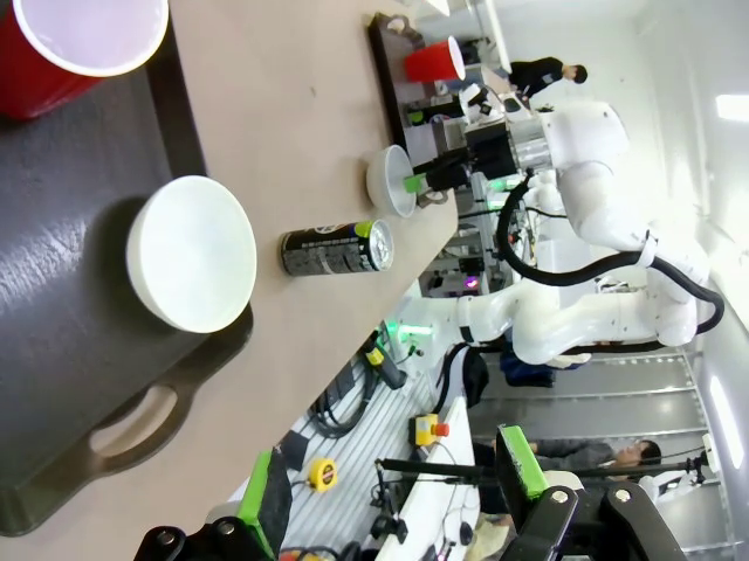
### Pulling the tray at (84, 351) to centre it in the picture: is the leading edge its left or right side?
Right

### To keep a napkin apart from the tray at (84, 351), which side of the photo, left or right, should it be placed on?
Right

